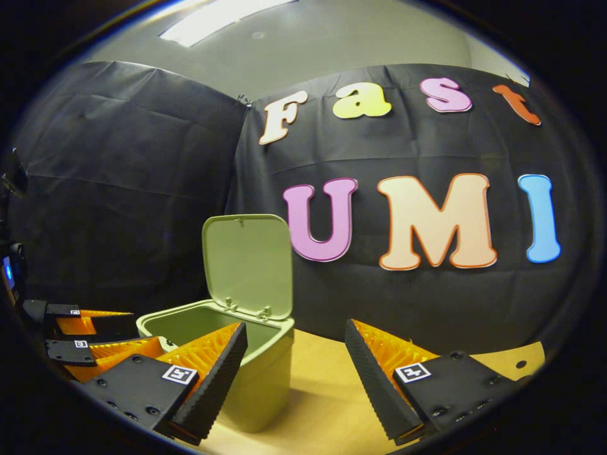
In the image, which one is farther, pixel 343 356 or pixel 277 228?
pixel 343 356

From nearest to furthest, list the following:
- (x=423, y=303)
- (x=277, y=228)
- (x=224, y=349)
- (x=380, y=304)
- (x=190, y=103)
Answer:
(x=224, y=349) → (x=277, y=228) → (x=423, y=303) → (x=380, y=304) → (x=190, y=103)

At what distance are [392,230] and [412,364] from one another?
518 millimetres

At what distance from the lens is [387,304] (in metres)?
0.528

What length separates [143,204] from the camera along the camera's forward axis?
0.621 metres

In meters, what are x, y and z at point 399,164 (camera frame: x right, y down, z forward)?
(0.300, -0.223, 0.548)

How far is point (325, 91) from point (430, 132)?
548 millimetres

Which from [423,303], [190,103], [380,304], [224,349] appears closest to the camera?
[224,349]

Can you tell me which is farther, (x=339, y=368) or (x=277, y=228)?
(x=339, y=368)

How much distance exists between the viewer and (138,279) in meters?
0.619

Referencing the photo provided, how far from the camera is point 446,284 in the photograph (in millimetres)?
440

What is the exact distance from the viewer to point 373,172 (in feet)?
1.949

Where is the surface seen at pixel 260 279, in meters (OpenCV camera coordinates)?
(-0.072, 0.101, 0.327)

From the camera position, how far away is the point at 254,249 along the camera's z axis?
0.327m

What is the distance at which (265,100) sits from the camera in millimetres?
949

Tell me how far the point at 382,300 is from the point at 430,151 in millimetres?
544

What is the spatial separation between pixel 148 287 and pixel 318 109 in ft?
3.849

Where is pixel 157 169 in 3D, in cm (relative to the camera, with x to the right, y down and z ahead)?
(-60.5, -28.4, 64.5)

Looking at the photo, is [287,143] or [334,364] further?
[287,143]

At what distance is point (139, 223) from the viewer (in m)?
0.616

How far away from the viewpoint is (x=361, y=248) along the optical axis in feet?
1.934

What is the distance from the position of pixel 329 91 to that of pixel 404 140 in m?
0.489

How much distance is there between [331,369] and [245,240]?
0.484 m
